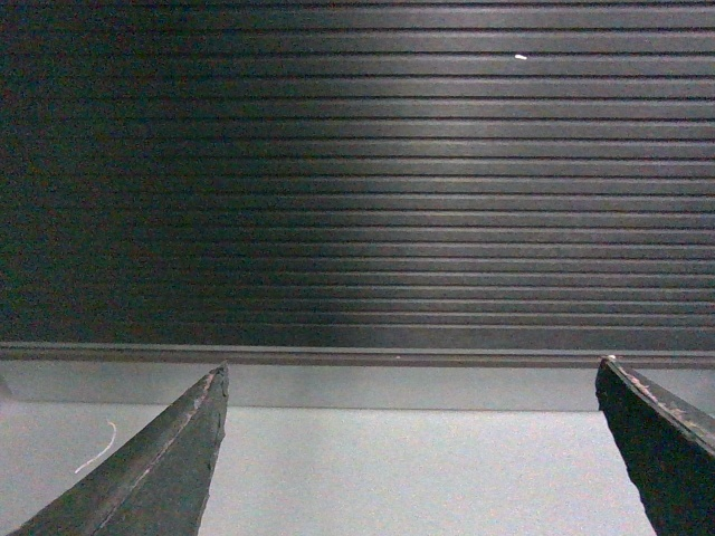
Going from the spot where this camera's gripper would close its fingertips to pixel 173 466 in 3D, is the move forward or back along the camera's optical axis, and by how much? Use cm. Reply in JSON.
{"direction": "back", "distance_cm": 2.5}

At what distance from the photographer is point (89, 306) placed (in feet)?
2.18

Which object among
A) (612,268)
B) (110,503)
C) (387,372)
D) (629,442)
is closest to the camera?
(110,503)

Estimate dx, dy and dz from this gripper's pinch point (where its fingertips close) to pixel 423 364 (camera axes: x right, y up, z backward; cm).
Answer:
(8.3, -11.6, -60.9)

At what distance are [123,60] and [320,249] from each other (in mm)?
312

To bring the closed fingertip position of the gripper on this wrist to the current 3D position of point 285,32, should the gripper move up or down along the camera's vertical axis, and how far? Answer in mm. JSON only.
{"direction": "up", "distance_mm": 286}

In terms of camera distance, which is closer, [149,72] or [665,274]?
[149,72]

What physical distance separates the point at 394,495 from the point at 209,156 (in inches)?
21.87

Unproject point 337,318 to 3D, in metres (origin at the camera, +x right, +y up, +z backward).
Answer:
(-0.042, -0.062, -0.666)

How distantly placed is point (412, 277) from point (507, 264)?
0.430 ft

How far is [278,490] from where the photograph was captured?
0.69 meters

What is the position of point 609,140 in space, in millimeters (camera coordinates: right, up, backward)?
(289, 163, -530)

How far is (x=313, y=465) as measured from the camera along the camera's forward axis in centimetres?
72.9

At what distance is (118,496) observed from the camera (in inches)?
2.58

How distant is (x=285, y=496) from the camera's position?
2.234ft

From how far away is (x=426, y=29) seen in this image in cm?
47.6

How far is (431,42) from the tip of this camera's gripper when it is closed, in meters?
0.47

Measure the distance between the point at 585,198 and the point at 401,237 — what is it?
0.24 m

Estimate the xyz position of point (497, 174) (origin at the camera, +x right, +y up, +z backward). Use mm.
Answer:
(162, 126, -551)

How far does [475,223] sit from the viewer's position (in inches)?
23.02

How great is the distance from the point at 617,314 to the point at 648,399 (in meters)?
0.65

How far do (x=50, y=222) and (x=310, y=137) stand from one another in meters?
0.37

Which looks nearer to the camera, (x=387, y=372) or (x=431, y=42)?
(x=431, y=42)

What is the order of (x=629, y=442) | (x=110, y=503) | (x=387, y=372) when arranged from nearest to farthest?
(x=110, y=503)
(x=629, y=442)
(x=387, y=372)

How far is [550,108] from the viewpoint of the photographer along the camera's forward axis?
1.672 ft

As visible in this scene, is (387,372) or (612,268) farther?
(387,372)

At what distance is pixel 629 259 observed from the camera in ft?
1.99
